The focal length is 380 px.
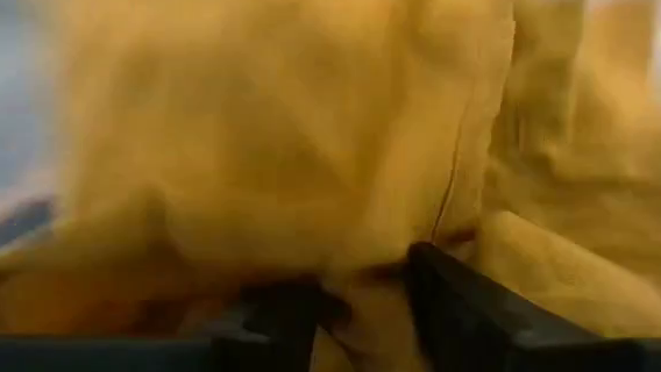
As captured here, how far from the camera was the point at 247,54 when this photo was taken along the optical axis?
0.087 meters

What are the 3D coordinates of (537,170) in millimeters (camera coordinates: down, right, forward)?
(-5, 67, 121)

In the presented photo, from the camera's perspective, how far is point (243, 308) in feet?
0.215

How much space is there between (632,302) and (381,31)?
0.092m

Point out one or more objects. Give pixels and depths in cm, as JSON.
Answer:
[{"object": "top yellow towel", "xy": [361, 279], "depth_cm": 8.8}]

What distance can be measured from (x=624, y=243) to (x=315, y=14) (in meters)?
0.115

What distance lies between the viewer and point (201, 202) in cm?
8.0

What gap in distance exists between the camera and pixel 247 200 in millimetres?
82

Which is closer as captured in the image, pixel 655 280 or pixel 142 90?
pixel 142 90

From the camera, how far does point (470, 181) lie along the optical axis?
0.317 ft

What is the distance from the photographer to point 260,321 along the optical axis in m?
0.061

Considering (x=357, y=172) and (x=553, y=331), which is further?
(x=357, y=172)

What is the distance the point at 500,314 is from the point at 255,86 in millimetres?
68

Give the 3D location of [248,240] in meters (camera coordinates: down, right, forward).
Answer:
(0.012, -0.017, 0.080)

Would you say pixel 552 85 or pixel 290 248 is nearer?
pixel 290 248

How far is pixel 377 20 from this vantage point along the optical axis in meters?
0.093

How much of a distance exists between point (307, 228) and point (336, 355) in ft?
0.119

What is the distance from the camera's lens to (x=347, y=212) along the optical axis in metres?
0.085
